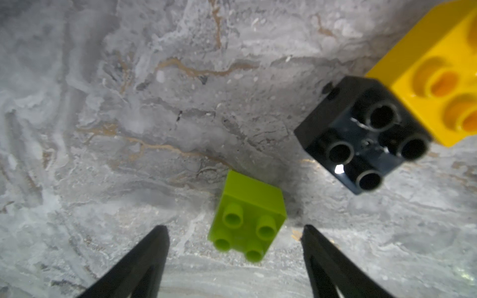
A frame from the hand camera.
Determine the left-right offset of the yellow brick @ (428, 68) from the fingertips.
right by 6.1 centimeters
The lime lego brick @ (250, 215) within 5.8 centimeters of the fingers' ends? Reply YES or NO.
YES
